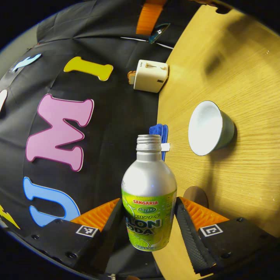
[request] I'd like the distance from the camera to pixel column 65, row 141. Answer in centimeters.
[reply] about 46.6 cm
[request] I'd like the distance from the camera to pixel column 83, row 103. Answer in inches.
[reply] about 20.0 in
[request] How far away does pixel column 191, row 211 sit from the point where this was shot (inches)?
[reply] about 3.8 in
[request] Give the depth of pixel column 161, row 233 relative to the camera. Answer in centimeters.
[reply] about 10.1 cm
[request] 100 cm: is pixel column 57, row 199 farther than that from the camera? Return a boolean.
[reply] false
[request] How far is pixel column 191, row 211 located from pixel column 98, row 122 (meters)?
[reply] about 0.521 m
